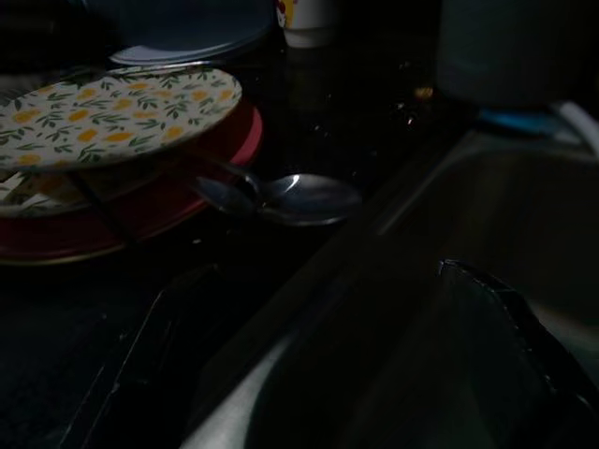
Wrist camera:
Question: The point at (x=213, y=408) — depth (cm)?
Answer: The camera is 16.5 cm from the point at (x=213, y=408).

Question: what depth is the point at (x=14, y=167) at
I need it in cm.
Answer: I'd estimate 21.6 cm.

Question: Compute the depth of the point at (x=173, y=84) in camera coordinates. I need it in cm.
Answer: Approximately 31.7 cm.

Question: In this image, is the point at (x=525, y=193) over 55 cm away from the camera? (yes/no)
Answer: No.

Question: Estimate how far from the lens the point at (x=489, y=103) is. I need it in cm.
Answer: Looks like 29.5 cm.

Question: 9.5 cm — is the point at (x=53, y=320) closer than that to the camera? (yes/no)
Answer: No.

